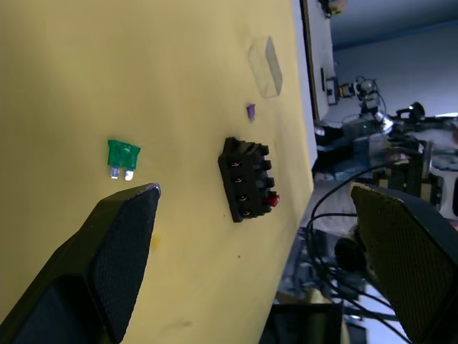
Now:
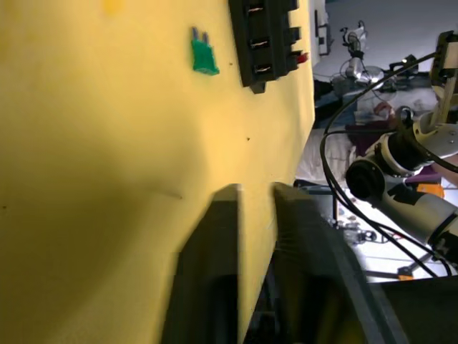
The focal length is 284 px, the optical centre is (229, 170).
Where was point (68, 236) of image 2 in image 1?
out of view
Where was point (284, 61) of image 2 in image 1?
[260, 207]
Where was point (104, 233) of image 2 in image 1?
out of view
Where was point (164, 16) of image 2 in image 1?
[178, 223]
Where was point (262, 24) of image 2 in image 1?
[244, 187]
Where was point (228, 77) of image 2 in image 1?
[221, 226]
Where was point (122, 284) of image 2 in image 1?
out of view
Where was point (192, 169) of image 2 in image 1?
[194, 306]
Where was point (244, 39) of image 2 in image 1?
[232, 197]
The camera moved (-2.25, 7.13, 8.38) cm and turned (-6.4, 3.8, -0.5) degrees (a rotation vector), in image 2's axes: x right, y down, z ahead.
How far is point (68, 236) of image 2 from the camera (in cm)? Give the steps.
Match in image 1: out of view, so can't triangulate
Depth ≈ 6.5 cm
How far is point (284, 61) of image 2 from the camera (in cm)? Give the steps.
Match in image 1: (260, 207)
Lens distortion: small
Without the rotation = (260, 207) rotated by (6.4, -3.8, 0.5) degrees = (241, 175)
Disparity in y = 175 - 61 = 114 px
Pixels from centre = 175 - 170 = 5 px
Depth = (focal length * move down - pixels from centre * move ahead) / disparity = (284 * 7.13 - 5 * 8.38) / 114 = (2024.92 - 41.9) / 114 = 1983.02 / 114 = 17.4 cm
